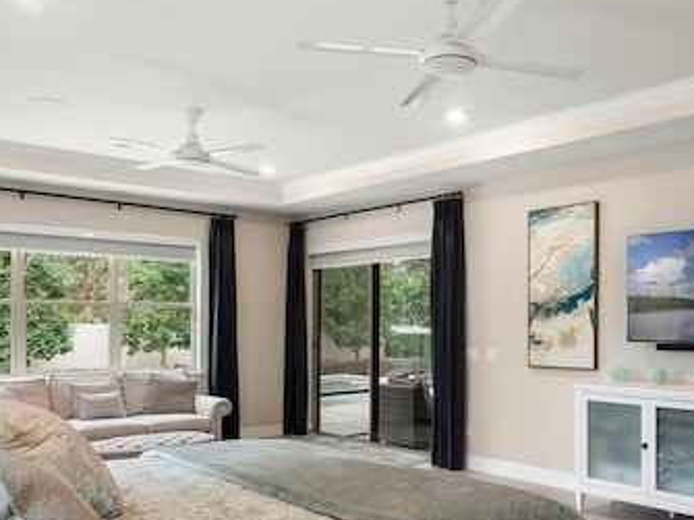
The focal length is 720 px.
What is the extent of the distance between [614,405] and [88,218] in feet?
17.4

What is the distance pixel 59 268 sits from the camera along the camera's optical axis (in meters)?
7.36

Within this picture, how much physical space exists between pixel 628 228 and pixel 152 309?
4977 millimetres

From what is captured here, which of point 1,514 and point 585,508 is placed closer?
point 1,514

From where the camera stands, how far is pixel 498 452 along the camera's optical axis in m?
6.05

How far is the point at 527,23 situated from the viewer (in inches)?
139

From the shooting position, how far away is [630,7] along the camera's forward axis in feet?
10.8

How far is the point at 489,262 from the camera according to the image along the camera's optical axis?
20.5ft

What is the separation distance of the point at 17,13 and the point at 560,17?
2.59 m

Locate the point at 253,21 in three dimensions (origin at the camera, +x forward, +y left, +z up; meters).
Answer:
(3.74, 0.43, 1.16)

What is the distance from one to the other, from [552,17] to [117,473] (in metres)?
2.82

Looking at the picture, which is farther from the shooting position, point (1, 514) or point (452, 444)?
point (452, 444)

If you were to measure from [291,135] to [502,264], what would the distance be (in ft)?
6.71

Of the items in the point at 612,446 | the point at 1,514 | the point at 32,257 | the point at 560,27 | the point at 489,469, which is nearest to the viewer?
the point at 1,514

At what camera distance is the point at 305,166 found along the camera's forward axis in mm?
6957

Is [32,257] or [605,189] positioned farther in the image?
[32,257]

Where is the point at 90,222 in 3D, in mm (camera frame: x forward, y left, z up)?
(7464, 2430, 336)

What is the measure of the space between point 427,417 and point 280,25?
4.38m

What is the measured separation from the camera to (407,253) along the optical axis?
727 centimetres

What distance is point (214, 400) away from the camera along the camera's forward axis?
6820 mm

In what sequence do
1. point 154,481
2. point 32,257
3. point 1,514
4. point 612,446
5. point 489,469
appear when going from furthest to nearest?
1. point 32,257
2. point 489,469
3. point 612,446
4. point 154,481
5. point 1,514

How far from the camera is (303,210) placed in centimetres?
818

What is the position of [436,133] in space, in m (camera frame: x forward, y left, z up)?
(5.64, -0.71, 0.98)
